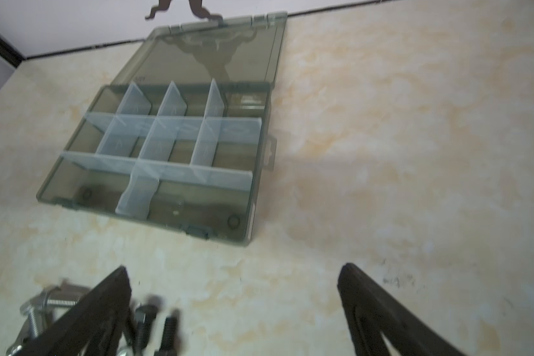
Prompt: In order to align with the screw located at (145, 313), should the arm translate left or right?
Response: It's left for the screw located at (145, 313).

Prompt: Looking at the wrist feed, should the fingers be moved up or down to point at the screw located at (145, 313)?
Response: Down, in its own frame.

Prompt: With 1.7 inches more along my pointing direction, would I still be short of the screw located at (145, 313)? Write 1 for yes and 0 for no.
Response: 1

